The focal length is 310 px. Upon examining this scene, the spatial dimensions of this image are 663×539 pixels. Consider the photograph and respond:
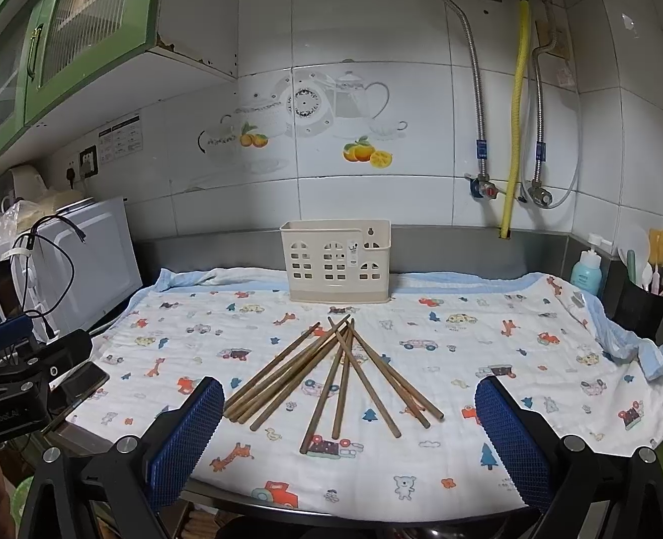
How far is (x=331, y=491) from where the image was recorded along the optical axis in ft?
0.754

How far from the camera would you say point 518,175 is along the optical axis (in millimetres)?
560

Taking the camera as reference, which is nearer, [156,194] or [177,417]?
[177,417]

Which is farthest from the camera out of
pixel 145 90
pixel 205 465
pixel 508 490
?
pixel 145 90

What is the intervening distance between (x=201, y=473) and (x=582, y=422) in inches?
17.17

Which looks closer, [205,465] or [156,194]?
[205,465]

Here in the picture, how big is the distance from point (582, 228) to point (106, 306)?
111.5 cm

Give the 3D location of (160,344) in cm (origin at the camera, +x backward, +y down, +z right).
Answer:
(-46.7, 12.5, -29.9)

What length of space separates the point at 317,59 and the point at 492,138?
1.322 ft

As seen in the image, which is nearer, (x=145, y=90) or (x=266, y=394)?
(x=266, y=394)

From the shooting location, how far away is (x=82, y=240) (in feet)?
1.552

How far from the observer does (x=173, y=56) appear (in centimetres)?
34.5

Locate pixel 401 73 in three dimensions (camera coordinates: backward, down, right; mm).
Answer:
(-534, -408, 137)

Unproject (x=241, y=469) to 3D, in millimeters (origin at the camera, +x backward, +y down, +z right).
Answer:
(-254, 197, -94)

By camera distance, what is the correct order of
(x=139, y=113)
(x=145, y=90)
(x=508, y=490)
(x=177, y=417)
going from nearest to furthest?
(x=177, y=417) < (x=508, y=490) < (x=145, y=90) < (x=139, y=113)

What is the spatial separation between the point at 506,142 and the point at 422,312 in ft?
1.361

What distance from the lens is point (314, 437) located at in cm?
29.6

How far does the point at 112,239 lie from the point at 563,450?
0.792 metres

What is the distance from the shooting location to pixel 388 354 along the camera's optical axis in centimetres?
42.3

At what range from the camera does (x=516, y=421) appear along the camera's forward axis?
72mm

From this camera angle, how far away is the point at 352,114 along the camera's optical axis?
581mm

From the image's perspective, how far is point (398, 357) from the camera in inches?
16.39

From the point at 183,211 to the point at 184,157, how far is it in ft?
0.441
